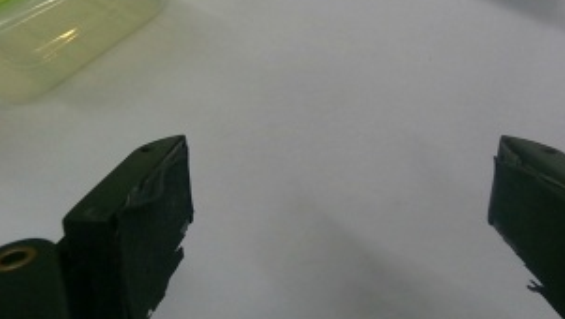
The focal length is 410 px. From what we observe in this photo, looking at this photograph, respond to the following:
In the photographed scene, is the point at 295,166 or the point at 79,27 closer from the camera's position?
the point at 295,166

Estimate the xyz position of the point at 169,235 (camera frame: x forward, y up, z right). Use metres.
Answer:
(0.085, -0.015, -0.023)

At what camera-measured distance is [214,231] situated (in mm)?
136

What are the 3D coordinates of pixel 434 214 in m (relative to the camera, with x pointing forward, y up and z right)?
(0.142, -0.019, 0.054)

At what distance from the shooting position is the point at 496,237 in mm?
138

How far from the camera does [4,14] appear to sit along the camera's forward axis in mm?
124

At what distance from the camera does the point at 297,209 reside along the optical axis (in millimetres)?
141

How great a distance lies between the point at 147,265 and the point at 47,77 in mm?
124

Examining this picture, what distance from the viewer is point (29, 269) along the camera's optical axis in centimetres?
6.2

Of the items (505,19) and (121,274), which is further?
(505,19)

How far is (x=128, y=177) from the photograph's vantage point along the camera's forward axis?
0.249 feet

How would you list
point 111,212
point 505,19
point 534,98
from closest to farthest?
point 111,212
point 534,98
point 505,19

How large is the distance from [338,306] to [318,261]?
0.58 inches

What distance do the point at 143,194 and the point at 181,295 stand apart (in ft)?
0.20

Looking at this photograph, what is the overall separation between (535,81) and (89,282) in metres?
0.19

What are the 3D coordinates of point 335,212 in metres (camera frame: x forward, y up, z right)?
(0.141, -0.018, 0.018)

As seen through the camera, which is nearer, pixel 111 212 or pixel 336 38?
pixel 111 212

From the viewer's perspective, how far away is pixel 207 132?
15.5 centimetres

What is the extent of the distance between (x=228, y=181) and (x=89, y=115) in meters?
0.06

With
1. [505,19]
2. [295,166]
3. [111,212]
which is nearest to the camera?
[111,212]

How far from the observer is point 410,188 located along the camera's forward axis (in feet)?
0.48

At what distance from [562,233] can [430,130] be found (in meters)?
0.09

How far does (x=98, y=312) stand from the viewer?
0.07m
